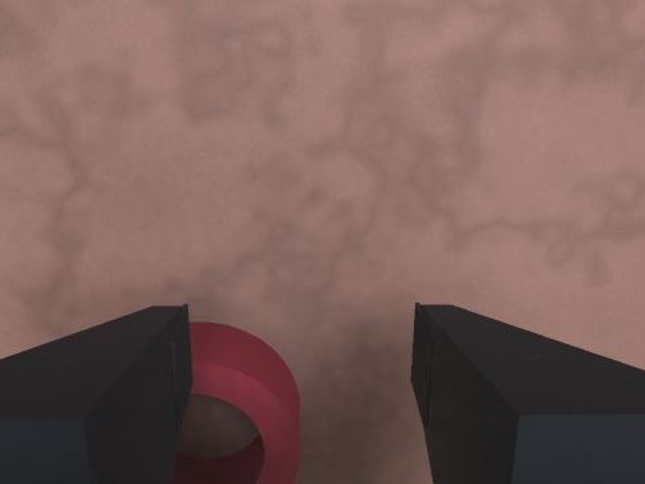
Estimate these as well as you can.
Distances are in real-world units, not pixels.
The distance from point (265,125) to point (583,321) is 9.2 cm.
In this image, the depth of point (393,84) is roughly 15.2 cm.
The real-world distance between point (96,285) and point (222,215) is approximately 3.5 cm.
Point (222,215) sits 16.1 cm from the camera.
